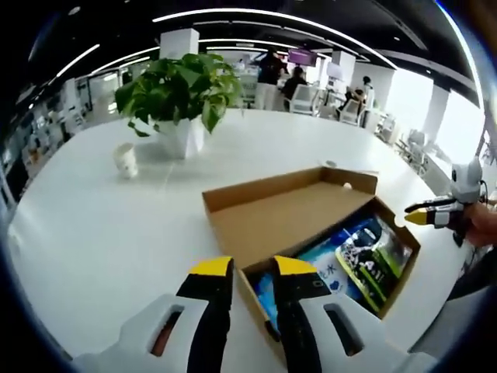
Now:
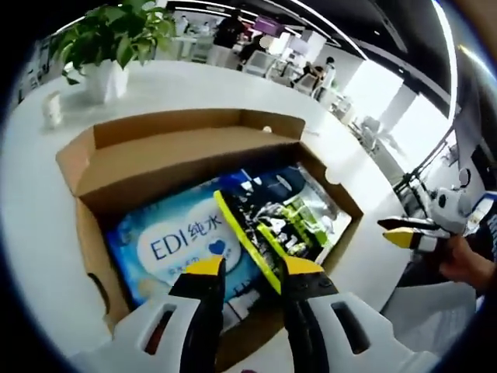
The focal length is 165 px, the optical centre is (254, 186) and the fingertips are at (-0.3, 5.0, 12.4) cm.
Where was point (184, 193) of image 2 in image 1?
[310, 251]
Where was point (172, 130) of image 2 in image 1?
[272, 194]
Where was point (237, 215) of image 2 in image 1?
[348, 263]
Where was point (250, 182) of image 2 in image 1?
[351, 238]
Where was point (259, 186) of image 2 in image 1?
[357, 240]
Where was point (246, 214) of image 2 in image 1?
[351, 261]
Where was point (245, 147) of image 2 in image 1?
[345, 212]
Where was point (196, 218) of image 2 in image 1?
[319, 268]
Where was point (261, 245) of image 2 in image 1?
[362, 279]
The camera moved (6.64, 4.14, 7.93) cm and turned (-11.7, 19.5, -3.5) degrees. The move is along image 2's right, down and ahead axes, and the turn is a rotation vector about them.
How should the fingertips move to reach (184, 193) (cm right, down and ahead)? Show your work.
Same point in image 1: (310, 251)
Lens distortion: too large to triangulate
Depth ≈ 15.7 cm
Right of the camera ≈ -7.1 cm
Down from the camera ≈ 0.8 cm
From the fingertips = (right, down, depth) - fingertips = (-7.1, 0.8, 15.7) - (-0.3, 5.0, 12.4) = (-6.8, -4.2, 3.3) cm
Would closing now pinch that exact spot? no
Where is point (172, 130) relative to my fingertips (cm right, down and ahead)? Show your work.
Same point in image 1: (272, 194)
Lens distortion: too large to triangulate
Depth ≈ 24.7 cm
Right of the camera ≈ -14.0 cm
Down from the camera ≈ -9.6 cm
From the fingertips = (right, down, depth) - fingertips = (-14.0, -9.6, 24.7) - (-0.3, 5.0, 12.4) = (-13.7, -14.6, 12.3) cm
Would closing now pinch that exact spot? no
